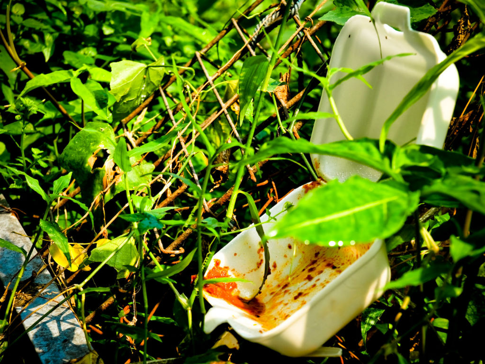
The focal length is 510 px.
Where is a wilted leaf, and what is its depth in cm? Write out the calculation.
Pixel: (250, 81)
Opposite edges: (239, 123), (258, 56)
Apparent span = sqrt((258 - 239)^2 + (123 - 56)^2) = 70 px
Actual span ≈ 6.8 cm
Distance from the camera = focal length * actual span / apparent span = 510 * 6.8 / 70 = 49.5 cm
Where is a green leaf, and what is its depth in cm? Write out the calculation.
Pixel: (335, 149)
Opposite edges: (246, 159), (391, 155)
Apparent span = sqrt((391 - 246)^2 + (159 - 155)^2) = 145 px
Actual span ≈ 9.9 cm
Distance from the camera = focal length * actual span / apparent span = 510 * 9.9 / 145 = 34.8 cm
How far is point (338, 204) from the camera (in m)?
0.315
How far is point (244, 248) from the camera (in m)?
0.518
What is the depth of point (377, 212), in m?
0.318
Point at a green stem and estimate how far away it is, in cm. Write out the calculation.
Pixel: (23, 267)
Opposite edges: (4, 319), (49, 203)
Apparent span = sqrt((49 - 4)^2 + (319 - 203)^2) = 124 px
Actual span ≈ 12.8 cm
Distance from the camera = focal length * actual span / apparent span = 510 * 12.8 / 124 = 52.6 cm
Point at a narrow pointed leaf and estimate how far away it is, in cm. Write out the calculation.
Pixel: (348, 213)
Opposite edges: (269, 231), (418, 200)
Apparent span = sqrt((418 - 269)^2 + (231 - 200)^2) = 152 px
Actual span ≈ 9.4 cm
Distance from the camera = focal length * actual span / apparent span = 510 * 9.4 / 152 = 31.5 cm
